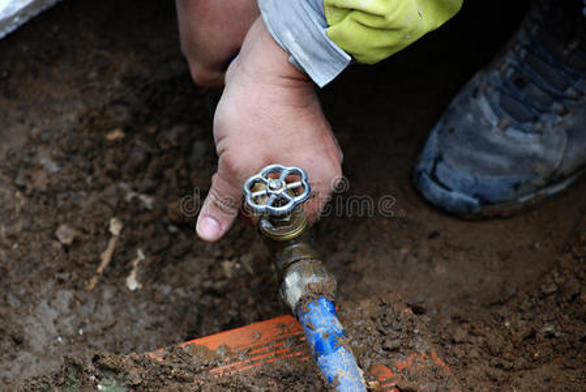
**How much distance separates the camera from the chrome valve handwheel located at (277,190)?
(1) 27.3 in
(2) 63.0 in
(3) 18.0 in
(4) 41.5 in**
1

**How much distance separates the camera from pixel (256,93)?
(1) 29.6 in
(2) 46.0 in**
1

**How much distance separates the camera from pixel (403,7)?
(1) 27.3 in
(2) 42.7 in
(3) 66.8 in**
1

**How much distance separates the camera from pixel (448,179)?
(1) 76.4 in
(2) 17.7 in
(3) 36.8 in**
3

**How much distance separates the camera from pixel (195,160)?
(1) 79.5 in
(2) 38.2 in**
2

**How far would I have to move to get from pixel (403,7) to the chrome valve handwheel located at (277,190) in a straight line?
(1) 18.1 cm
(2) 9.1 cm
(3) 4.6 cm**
1

